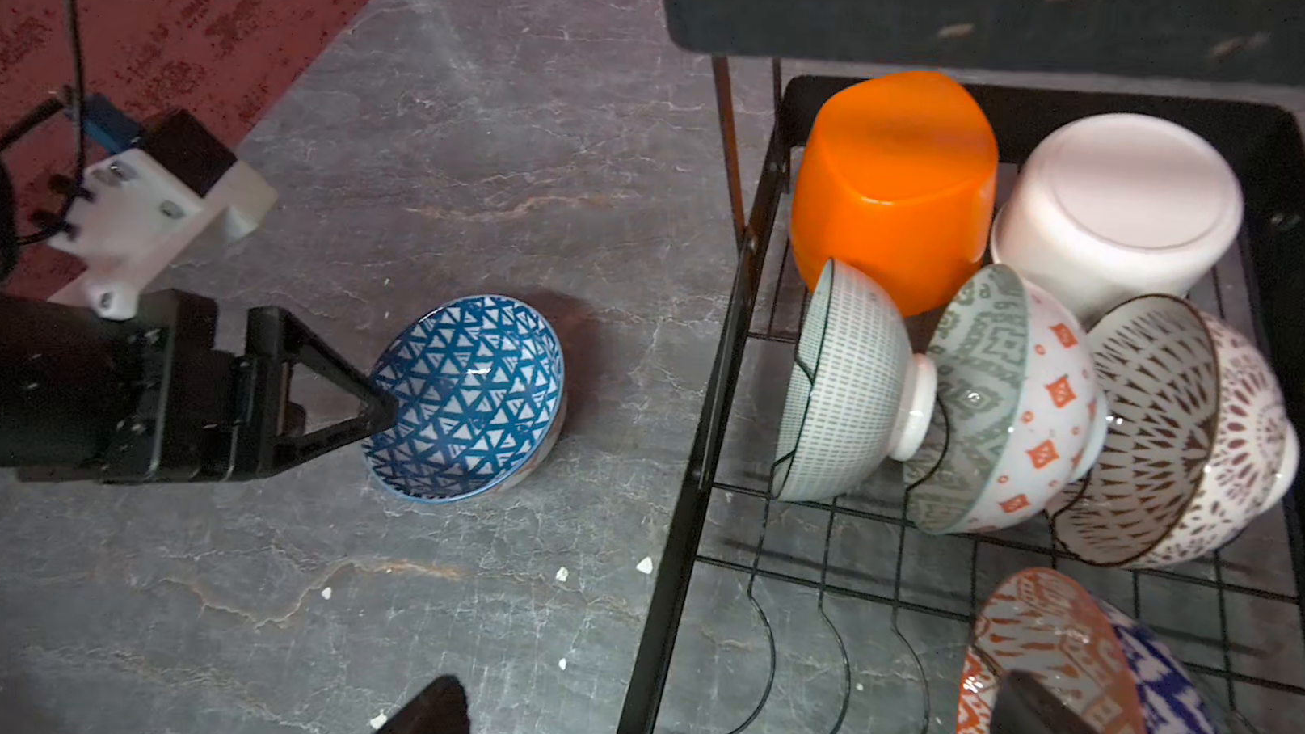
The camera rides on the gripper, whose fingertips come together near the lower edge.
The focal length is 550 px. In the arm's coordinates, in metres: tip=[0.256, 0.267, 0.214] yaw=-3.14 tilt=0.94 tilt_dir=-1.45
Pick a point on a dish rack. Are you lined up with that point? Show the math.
Dish rack: pixel (1048, 18)
Where the gripper would land, going straight down: (776, 695)
Error right in the picture ~ 0.065 m
Error up in the picture ~ 0.103 m
Picture right, in the arm's axes = (cos(yaw), sin(yaw)) = (cos(-3.14), sin(-3.14)) = (-1.000, -0.002)
Picture up, in the arm's axes = (-sin(yaw), cos(yaw)) = (0.002, -1.000)
Move = error right * picture right + error up * picture up = 0.065 * (-1.000, -0.002) + 0.103 * (0.002, -1.000) = (-0.065, -0.103) m
New position = tip + move = (0.256, 0.267) + (-0.065, -0.103) = (0.191, 0.164) m
Distance to move = sqrt((-0.065)**2 + (-0.103)**2) = 0.122 m
Lined up (within 0.02 m)? 0.122 >= 0.02, so no
